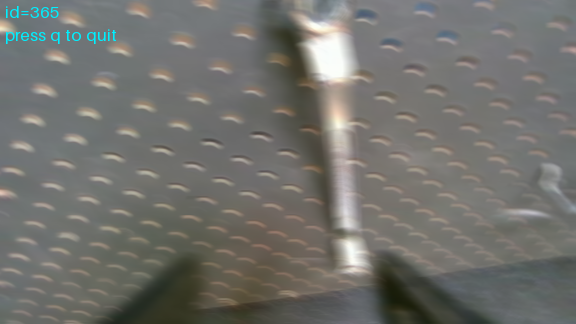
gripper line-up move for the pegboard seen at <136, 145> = Left: 7.9 cm, then up: 1.6 cm
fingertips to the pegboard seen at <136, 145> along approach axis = 6.1 cm
